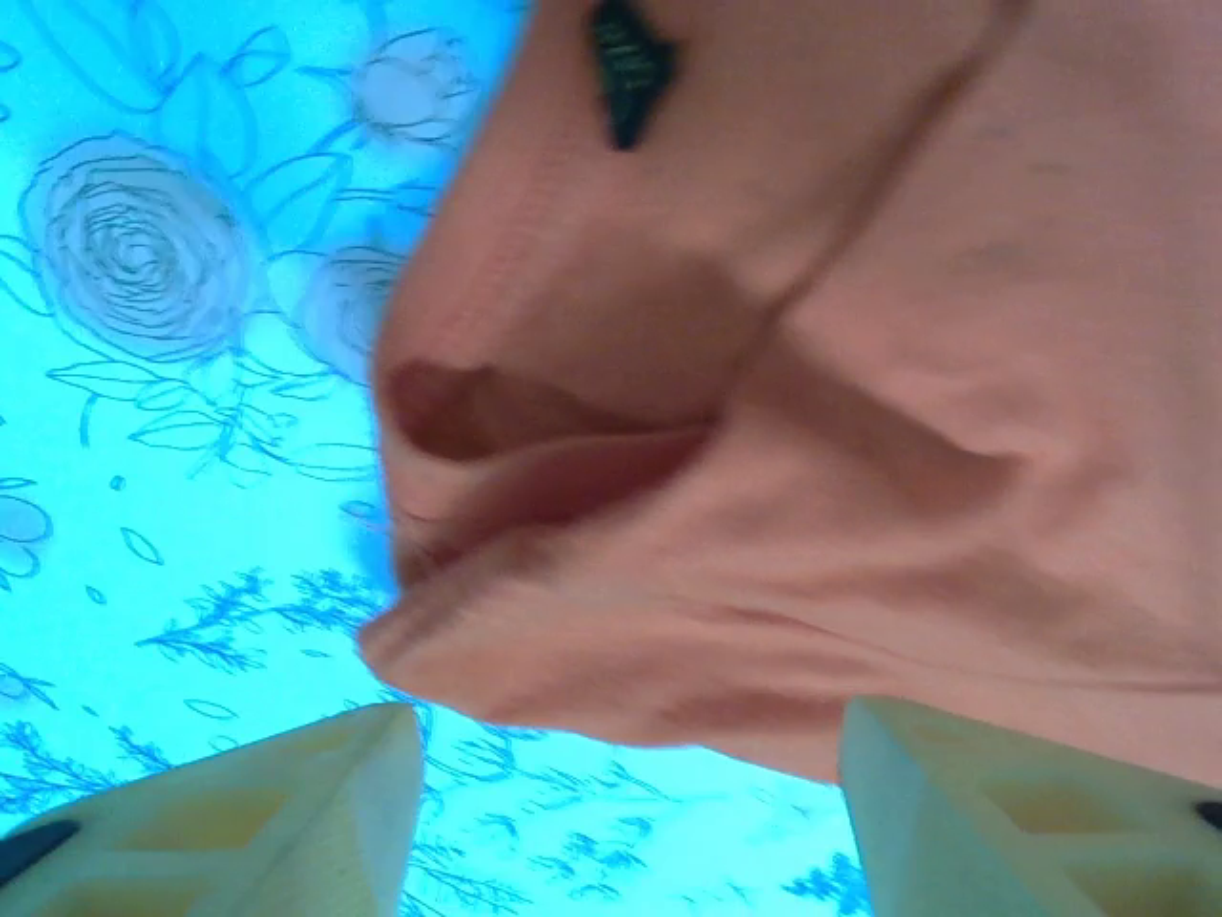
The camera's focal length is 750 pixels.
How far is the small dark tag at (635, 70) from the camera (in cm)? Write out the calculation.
Actual size ≈ 1.2 cm
Edges: (601, 78), (674, 63)
Size in the image = √((674 - 601)² + (78 - 63)²) = 75 px
Distance = focal length × actual size / size in the image = 750 × 1.2 / 75 = 12.0 cm
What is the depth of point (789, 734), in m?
0.176
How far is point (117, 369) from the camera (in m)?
0.138
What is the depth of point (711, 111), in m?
0.122
